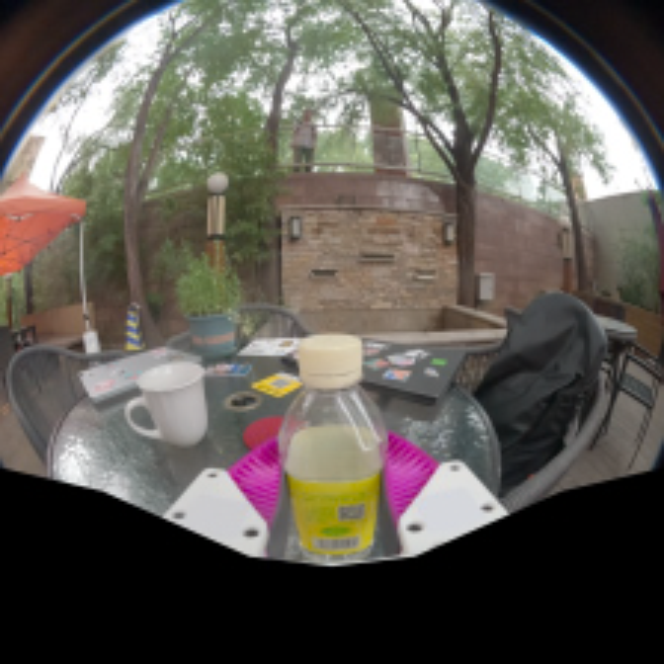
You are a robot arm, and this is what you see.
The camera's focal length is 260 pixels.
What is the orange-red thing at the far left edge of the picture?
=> A patio umbrella.
What depth would a depth sensor at the camera report for pixel <540, 386>?
=> It's about 0.36 metres away.
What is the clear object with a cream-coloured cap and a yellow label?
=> It is a plastic bottle.
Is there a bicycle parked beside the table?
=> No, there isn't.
Quick one: depth of the point near <546, 380>?
=> Somewhere near 0.36 metres.
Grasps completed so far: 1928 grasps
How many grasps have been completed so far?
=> So far, 1928 grasps have been completed.
